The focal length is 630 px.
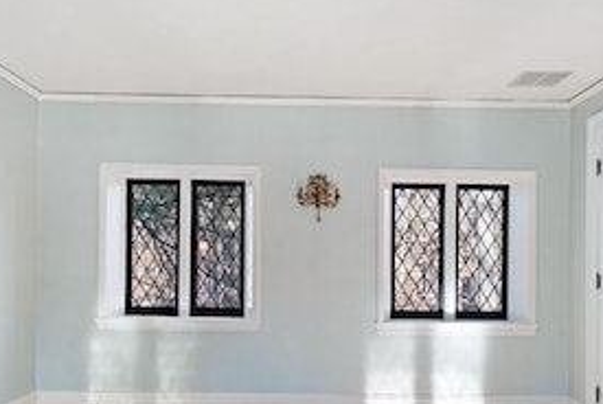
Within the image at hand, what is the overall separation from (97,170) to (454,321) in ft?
10.3

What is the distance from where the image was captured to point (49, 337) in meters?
5.00

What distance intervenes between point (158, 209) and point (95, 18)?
196cm

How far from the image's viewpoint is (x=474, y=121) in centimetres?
515

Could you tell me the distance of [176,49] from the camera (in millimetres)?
4133

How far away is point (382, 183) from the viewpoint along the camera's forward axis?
509 cm

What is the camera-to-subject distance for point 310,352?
16.2 ft

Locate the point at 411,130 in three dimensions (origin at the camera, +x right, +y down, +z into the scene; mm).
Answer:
(895, -548, 5156)

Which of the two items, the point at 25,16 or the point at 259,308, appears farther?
the point at 259,308

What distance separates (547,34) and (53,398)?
440cm

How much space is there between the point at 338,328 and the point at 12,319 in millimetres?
2448

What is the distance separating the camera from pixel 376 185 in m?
5.09

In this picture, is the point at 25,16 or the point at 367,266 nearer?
the point at 25,16

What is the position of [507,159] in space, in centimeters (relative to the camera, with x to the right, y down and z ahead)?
(167, -32, 510)

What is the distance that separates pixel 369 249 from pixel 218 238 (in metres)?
1.25

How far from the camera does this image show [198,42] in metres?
4.00

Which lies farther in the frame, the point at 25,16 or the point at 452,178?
the point at 452,178

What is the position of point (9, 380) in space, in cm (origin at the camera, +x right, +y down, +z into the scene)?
(-212, 132, 454)

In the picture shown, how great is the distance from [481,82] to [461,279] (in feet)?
5.23

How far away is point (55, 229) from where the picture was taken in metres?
5.11

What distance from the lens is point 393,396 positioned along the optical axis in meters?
4.88
